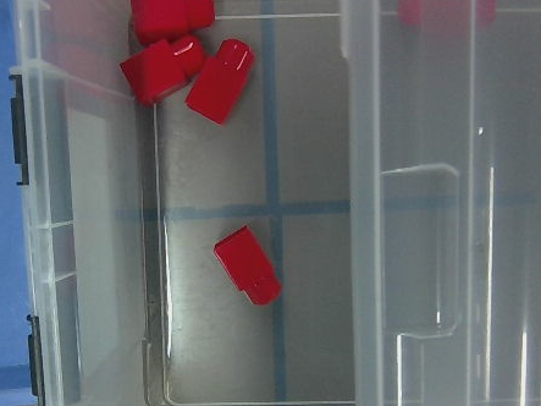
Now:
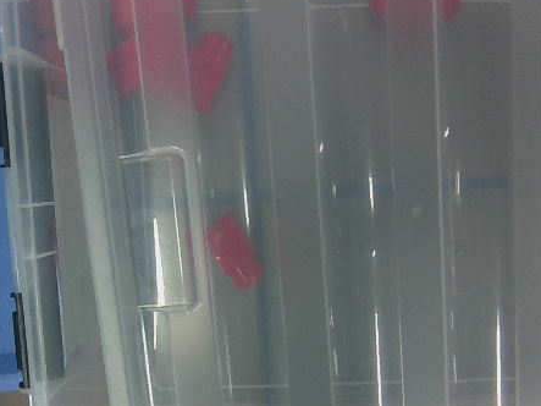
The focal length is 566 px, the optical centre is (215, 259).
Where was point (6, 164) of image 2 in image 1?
[24, 182]
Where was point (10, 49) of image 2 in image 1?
[30, 61]
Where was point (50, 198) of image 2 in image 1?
[69, 217]
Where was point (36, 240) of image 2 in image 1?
[54, 262]
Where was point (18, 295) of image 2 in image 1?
[35, 318]
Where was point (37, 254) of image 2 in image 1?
[55, 277]
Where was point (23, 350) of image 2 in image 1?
[39, 376]
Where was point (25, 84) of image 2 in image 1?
[45, 99]
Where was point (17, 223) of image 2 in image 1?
[36, 244]
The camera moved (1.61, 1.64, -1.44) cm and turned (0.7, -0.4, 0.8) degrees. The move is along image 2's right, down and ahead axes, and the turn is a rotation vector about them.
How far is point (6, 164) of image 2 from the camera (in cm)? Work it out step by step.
In image 1: (24, 182)
Lens distortion: small
Corrected for the turn = (24, 182) rotated by (-0.7, 0.4, -0.8) degrees = (28, 192)
Disparity in y = 192 - 164 = 28 px
Pixels from centre = 192 - 259 = -67 px
Depth = (focal length · move down - pixels from centre · move ahead) / disparity = (566 · 1.64 - (-67) · (-1.44)) / 28 = (928.24 - 96.48) / 28 = 831.76 / 28 = 29.7 cm
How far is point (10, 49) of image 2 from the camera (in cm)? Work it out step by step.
In image 1: (30, 61)
Lens distortion: small
Corrected for the turn = (30, 61) rotated by (-0.7, 0.4, -0.8) degrees = (32, 72)
Disparity in y = 72 - 49 = 23 px
Pixels from centre = 72 - 259 = -187 px
Depth = (focal length · move down - pixels from centre · move ahead) / disparity = (566 · 1.64 - (-187) · (-1.44)) / 23 = (928.24 - 269.28) / 23 = 658.96 / 23 = 28.7 cm
